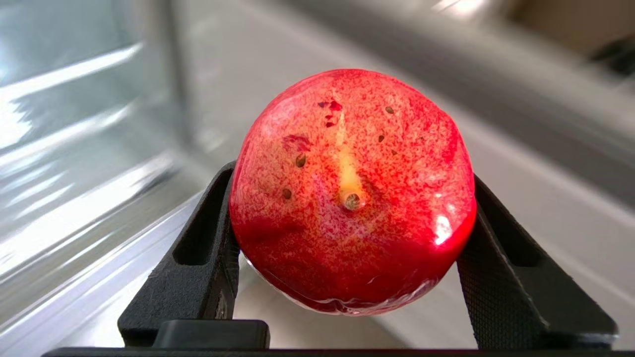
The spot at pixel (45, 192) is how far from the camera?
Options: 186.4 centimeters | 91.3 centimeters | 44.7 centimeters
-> 44.7 centimeters
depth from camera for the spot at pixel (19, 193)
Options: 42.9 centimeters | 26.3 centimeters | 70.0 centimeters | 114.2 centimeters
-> 42.9 centimeters
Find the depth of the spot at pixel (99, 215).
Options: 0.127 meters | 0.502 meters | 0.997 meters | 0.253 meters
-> 0.502 meters
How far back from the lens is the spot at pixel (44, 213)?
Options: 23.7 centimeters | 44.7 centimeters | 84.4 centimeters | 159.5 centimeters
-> 44.7 centimeters
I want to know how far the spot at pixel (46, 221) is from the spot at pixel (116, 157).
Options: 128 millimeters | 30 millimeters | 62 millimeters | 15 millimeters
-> 128 millimeters
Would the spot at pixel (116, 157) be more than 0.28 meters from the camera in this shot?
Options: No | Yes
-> Yes
